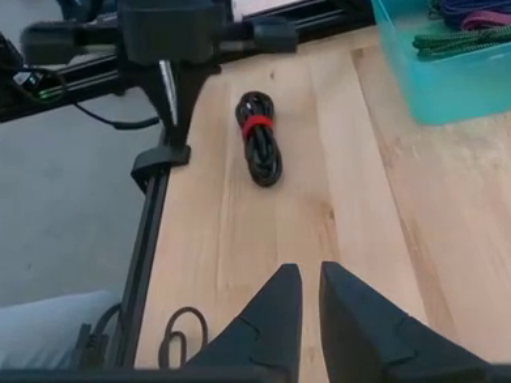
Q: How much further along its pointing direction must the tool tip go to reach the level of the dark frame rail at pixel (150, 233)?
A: It's 0.241 meters.
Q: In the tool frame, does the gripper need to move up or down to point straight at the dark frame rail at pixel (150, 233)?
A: It's down in the gripper's frame.
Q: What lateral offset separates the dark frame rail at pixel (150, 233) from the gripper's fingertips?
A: 0.115 meters left, approximately.
